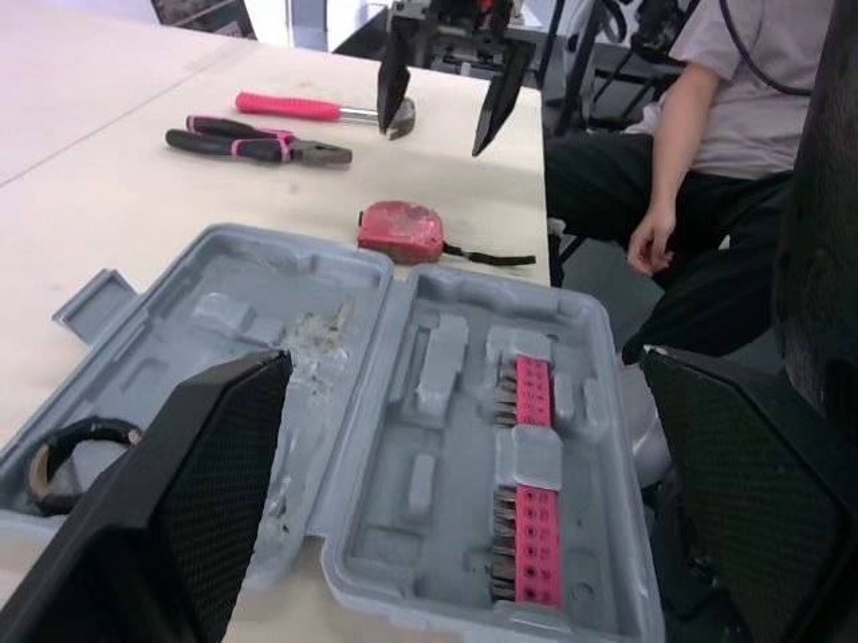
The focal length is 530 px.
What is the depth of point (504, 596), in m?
0.185
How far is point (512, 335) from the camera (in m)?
0.282
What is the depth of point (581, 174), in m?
0.914
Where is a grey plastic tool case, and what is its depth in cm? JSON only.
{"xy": [389, 461], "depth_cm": 22.4}
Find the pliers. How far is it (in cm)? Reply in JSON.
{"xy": [207, 134], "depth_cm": 44.5}
